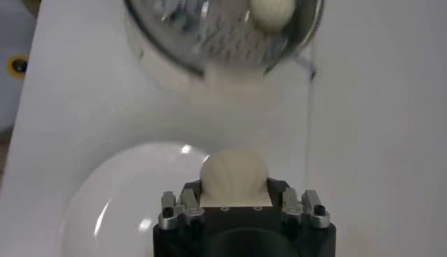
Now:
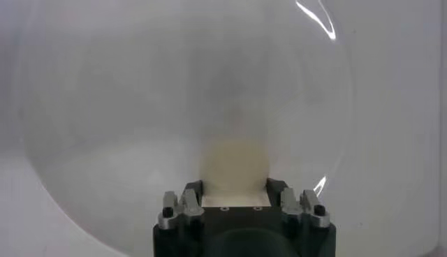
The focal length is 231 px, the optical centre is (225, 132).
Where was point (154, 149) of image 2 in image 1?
[125, 248]
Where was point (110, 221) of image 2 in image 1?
out of view
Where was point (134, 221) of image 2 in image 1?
out of view
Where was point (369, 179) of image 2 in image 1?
out of view
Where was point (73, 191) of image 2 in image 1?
out of view
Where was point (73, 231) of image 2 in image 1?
out of view
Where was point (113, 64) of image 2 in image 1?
[116, 201]
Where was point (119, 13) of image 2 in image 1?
[126, 177]
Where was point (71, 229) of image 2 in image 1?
out of view
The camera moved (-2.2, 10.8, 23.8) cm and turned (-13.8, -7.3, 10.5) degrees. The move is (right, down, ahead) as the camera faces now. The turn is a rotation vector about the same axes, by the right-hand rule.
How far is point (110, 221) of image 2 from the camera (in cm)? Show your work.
Same point in image 1: out of view, so can't triangulate
Estimated depth ≈ 21.4 cm
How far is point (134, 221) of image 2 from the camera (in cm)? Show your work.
Same point in image 1: out of view, so can't triangulate
Estimated depth ≈ 22.1 cm
